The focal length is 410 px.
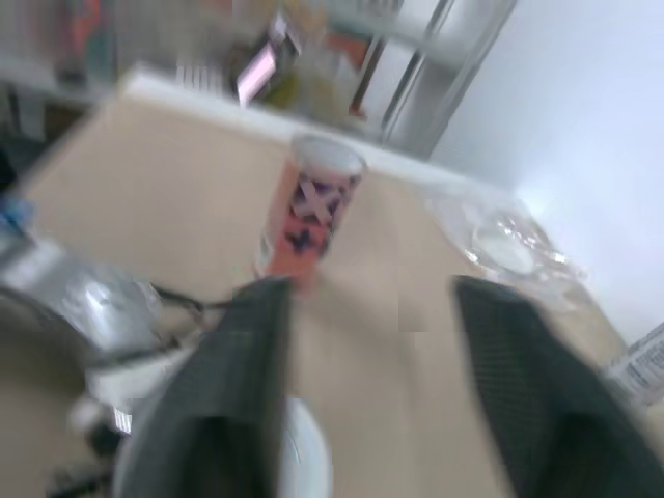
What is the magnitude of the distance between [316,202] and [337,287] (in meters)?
0.12

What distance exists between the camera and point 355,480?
28.3 cm

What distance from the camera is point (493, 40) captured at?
1.01m

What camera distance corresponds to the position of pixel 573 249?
2.174 feet

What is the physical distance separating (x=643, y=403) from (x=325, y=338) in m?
0.35

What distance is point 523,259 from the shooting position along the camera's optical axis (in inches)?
24.22

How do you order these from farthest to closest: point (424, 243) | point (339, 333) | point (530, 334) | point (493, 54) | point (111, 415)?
point (493, 54) > point (424, 243) > point (339, 333) > point (111, 415) > point (530, 334)

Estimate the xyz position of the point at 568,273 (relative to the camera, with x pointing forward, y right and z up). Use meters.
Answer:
(0.637, 0.371, -0.032)

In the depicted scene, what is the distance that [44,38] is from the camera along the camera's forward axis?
928 millimetres

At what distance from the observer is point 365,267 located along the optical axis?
0.47 m

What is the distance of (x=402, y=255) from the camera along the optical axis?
51.7cm

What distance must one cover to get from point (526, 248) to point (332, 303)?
396 mm

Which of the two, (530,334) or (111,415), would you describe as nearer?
(530,334)

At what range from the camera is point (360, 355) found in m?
0.37

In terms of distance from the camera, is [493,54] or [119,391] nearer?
[119,391]

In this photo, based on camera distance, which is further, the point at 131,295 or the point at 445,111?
the point at 445,111

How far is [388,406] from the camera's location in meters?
0.34

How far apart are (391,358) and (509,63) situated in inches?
32.85

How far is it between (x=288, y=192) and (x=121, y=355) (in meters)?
0.18

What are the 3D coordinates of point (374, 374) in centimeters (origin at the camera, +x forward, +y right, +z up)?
(36.2, 3.7, -10.7)

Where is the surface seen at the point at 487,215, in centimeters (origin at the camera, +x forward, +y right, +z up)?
(69.6, 26.5, 6.5)

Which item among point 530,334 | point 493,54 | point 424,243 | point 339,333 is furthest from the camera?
point 493,54

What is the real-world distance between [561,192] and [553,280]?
0.20 metres
